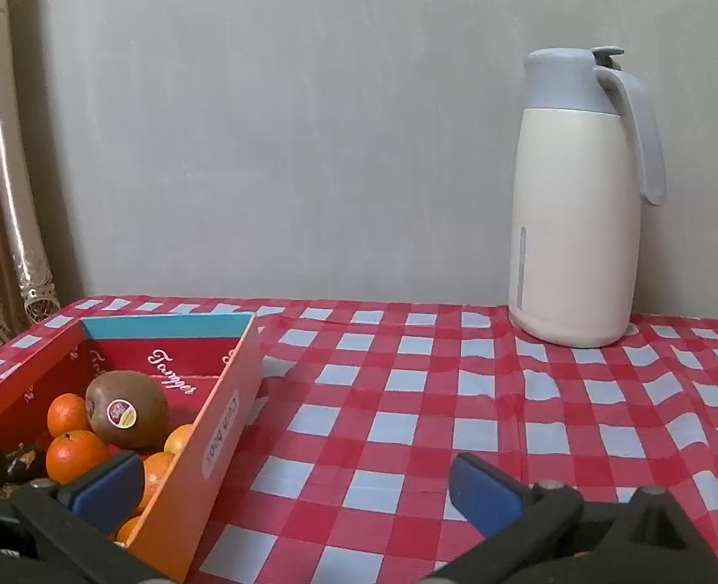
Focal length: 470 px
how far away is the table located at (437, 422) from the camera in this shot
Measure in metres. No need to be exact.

Roughly 0.31 metres from the viewpoint.

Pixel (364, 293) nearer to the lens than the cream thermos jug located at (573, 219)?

Nope

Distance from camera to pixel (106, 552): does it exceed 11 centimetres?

Nope

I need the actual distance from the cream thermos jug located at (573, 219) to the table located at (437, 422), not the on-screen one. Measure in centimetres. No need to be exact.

About 20 centimetres, straight-line.

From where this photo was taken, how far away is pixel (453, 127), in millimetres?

Close to 485 millimetres.

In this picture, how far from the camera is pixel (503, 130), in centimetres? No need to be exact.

It's about 47 centimetres away.

